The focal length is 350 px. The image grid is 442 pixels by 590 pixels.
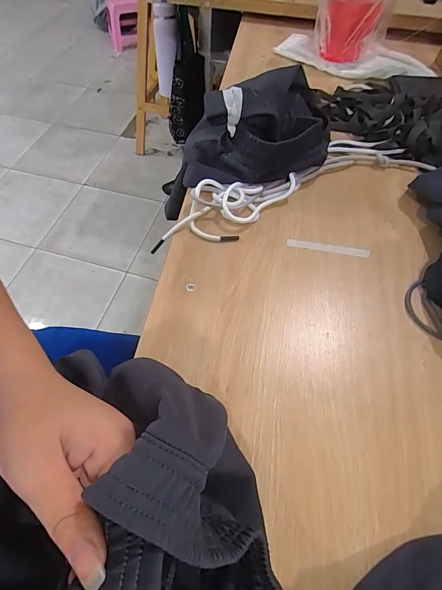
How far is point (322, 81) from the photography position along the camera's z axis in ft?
2.214

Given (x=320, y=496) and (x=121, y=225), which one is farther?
(x=121, y=225)

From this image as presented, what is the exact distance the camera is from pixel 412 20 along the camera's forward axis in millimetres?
714

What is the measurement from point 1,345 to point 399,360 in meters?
0.356

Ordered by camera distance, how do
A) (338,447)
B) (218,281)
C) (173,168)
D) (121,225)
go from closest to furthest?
(338,447), (218,281), (121,225), (173,168)

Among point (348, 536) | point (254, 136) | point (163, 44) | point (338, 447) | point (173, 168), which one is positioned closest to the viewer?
point (348, 536)

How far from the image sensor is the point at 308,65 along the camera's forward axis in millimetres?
690

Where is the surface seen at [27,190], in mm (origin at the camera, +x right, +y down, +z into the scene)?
(-910, -490, 1565)

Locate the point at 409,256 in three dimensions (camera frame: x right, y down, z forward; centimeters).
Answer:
(22.5, -4.8, 44.7)

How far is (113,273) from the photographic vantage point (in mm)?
1341

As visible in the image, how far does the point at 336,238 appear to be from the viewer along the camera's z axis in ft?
1.504

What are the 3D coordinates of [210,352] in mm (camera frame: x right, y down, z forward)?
(-13, 58, 365)

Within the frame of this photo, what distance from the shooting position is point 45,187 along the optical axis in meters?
1.584

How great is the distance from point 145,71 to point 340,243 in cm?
145.5

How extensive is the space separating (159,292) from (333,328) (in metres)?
0.193

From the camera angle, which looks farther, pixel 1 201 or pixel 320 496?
pixel 1 201

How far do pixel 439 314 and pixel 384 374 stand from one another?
0.100m

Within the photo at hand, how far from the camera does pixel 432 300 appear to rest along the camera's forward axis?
41.3 cm

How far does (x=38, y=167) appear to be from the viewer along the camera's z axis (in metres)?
1.656

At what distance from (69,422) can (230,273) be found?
0.893 ft

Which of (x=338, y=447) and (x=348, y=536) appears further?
(x=338, y=447)

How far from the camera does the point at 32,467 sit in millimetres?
164

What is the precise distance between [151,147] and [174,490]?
1.871 meters
